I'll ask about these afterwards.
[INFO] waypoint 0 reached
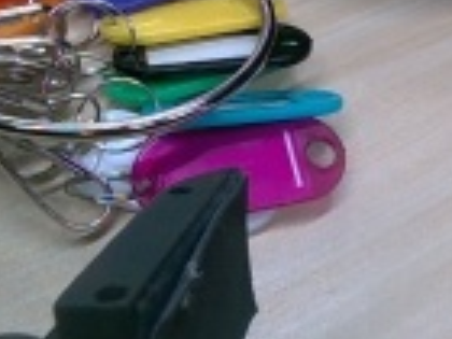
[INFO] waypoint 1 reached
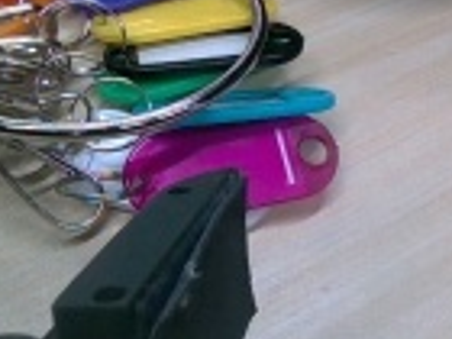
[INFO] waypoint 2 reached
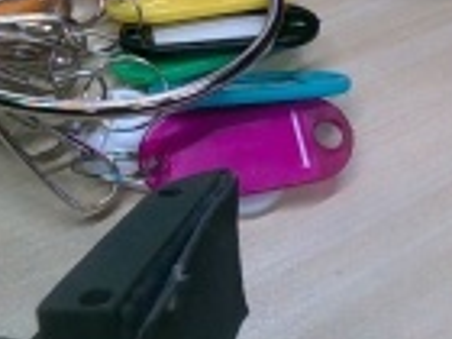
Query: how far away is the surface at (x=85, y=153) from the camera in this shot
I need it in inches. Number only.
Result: 6.4
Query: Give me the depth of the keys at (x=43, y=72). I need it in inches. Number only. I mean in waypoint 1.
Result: 6.7
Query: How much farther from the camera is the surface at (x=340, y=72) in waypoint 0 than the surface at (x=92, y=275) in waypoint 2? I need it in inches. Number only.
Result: 4.5
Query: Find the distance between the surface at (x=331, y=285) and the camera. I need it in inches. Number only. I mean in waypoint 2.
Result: 6.0
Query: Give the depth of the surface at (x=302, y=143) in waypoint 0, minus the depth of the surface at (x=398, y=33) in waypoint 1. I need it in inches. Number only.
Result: -1.3
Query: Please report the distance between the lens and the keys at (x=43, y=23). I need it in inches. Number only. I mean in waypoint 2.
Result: 6.7
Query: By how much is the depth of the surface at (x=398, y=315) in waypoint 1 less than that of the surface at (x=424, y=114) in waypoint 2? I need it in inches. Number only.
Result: 1.0
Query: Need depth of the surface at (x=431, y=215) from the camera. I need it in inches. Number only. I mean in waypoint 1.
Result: 6.6
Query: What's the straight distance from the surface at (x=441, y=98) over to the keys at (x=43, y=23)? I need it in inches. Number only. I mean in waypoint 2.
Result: 3.9
